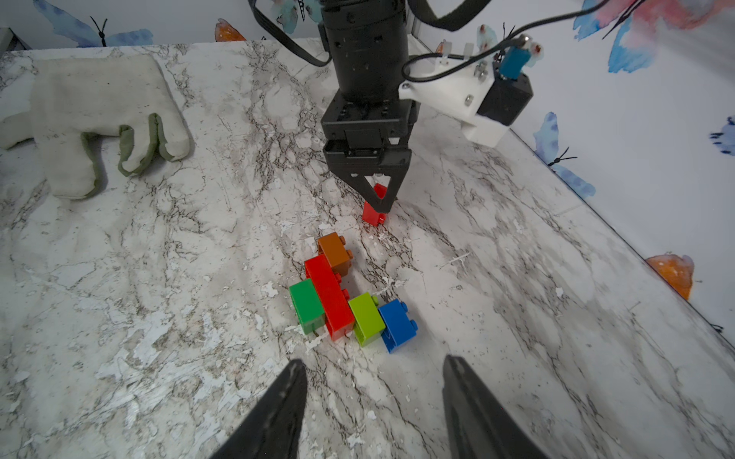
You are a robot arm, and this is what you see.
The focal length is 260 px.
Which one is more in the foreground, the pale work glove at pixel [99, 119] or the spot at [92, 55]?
the pale work glove at pixel [99, 119]
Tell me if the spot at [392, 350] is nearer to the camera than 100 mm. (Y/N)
N
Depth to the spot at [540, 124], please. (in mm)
about 432 mm
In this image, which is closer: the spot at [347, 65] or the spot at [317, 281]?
the spot at [347, 65]
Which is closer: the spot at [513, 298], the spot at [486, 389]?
the spot at [486, 389]
